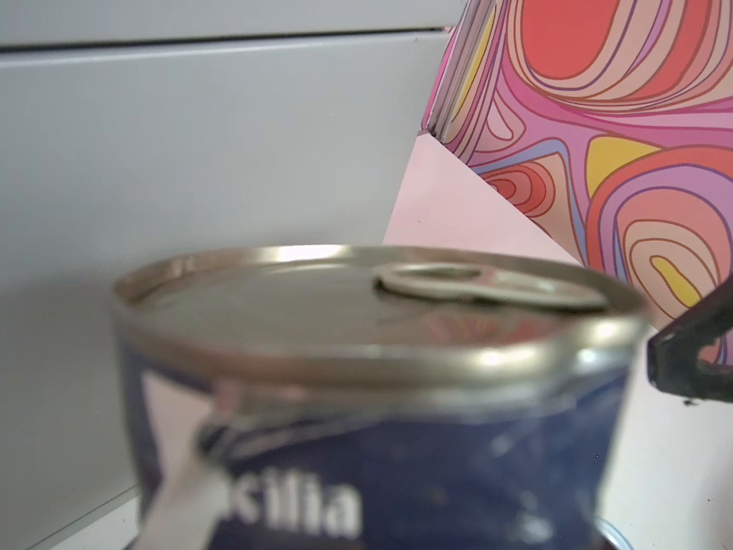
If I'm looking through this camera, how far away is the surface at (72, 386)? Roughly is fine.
166 mm
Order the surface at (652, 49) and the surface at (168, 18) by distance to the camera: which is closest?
the surface at (168, 18)
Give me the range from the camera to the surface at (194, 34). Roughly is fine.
98 mm
